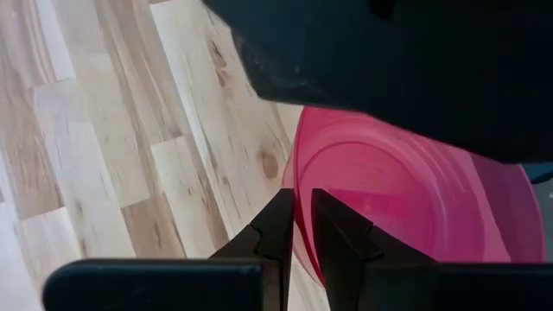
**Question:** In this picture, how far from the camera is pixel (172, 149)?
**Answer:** 29.0 centimetres

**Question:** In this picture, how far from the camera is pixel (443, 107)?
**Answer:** 4.6 centimetres

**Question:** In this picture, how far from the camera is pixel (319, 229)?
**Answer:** 9.1 centimetres

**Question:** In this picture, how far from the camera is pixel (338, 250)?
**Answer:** 7.3 centimetres

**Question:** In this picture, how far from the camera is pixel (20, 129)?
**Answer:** 26.4 centimetres

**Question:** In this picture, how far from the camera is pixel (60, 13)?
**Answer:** 28.5 centimetres

